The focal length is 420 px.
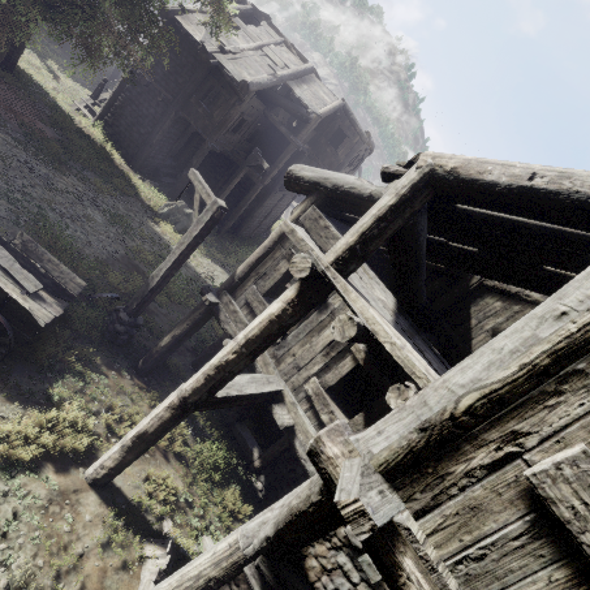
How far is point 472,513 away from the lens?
2.12m

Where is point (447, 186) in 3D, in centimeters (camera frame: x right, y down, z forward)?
(167, -116, 470)

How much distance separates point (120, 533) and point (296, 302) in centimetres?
488

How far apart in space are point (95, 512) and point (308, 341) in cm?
462

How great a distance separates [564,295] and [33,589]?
21.6 ft

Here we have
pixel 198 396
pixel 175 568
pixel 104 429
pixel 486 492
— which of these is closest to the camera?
pixel 486 492

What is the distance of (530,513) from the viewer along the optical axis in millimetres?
1997

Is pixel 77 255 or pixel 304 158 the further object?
pixel 304 158

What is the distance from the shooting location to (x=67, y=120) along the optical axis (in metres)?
19.4

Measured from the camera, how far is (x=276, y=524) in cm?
384

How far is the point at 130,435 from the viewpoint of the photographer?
21.2 feet

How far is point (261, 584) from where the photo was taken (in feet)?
15.6

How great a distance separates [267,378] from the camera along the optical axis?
7913 millimetres

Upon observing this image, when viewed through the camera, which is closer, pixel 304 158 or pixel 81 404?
pixel 81 404

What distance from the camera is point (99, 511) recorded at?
21.4ft

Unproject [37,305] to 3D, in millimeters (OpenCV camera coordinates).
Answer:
(-4966, 235, 8061)

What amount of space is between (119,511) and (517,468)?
270 inches

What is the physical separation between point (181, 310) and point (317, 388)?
26.3 feet

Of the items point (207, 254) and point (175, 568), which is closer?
point (175, 568)

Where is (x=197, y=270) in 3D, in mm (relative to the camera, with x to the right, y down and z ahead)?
(-4148, -969, 17882)

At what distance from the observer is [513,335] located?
7.16 feet

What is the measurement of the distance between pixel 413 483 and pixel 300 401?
5750 mm

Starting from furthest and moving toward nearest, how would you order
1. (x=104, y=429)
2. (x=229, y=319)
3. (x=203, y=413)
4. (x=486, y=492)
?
1. (x=203, y=413)
2. (x=229, y=319)
3. (x=104, y=429)
4. (x=486, y=492)
